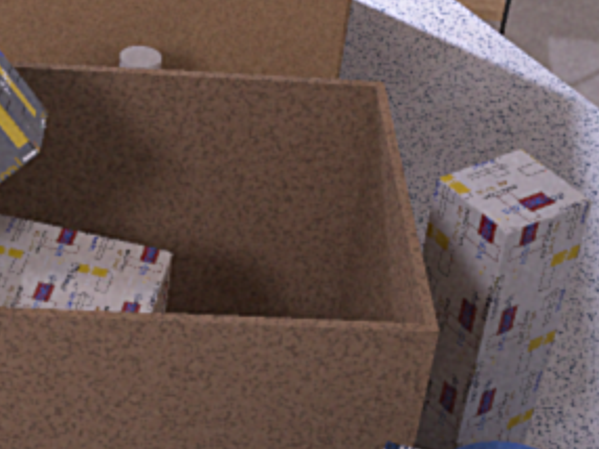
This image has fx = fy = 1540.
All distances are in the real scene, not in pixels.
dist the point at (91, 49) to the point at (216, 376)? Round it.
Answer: Around 45 centimeters, point to point.
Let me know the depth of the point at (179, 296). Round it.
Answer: I'd say 113 centimeters.
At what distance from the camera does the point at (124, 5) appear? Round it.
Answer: It's roughly 119 centimeters from the lens.
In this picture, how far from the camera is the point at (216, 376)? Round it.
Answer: That's 84 centimeters.
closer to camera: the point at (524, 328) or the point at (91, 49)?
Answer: That's the point at (524, 328).
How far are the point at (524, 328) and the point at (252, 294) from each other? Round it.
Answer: My estimate is 23 centimeters.
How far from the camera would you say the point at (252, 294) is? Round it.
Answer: Depth: 114 centimeters.
